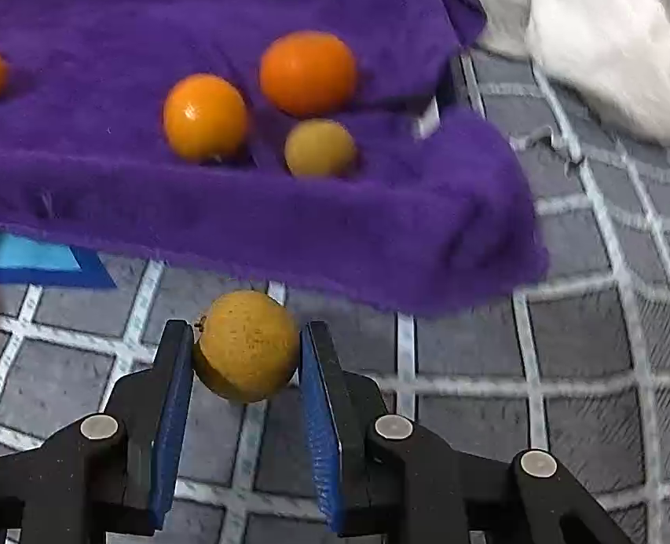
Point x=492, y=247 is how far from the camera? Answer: 5.9 in
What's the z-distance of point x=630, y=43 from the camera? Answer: 7.4 in
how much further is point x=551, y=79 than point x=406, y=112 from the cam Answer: 1.3 in
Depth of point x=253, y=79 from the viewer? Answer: 8.3 in
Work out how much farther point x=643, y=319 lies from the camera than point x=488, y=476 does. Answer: 3.0 in
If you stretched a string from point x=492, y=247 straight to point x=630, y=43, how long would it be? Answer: 5.7 in
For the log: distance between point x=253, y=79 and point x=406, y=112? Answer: 2.9 in
